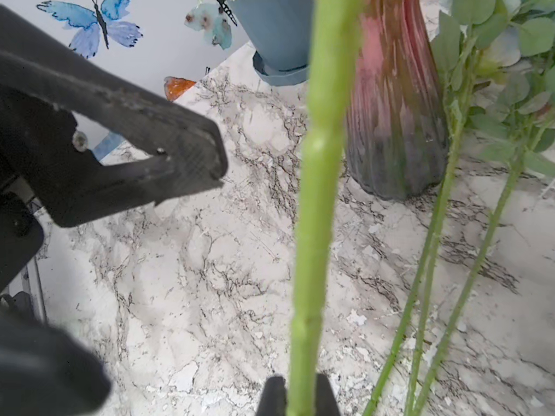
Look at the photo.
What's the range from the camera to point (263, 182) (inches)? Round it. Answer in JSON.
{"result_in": 18}
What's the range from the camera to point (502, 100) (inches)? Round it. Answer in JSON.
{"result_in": 14}
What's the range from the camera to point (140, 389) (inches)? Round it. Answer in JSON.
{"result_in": 14}
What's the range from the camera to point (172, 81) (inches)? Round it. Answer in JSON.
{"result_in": 26}
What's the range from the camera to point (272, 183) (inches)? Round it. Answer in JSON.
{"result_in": 17}
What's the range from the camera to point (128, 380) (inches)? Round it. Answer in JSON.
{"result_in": 15}
